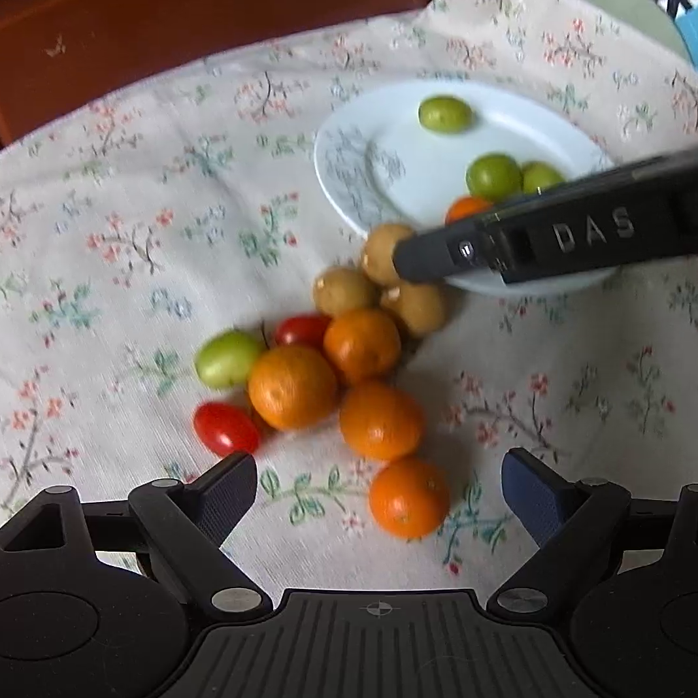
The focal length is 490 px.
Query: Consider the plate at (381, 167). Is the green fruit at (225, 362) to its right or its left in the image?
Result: left
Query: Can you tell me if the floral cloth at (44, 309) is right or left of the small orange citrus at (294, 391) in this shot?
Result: left
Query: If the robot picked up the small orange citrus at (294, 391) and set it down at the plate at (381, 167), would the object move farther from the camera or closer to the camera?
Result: farther
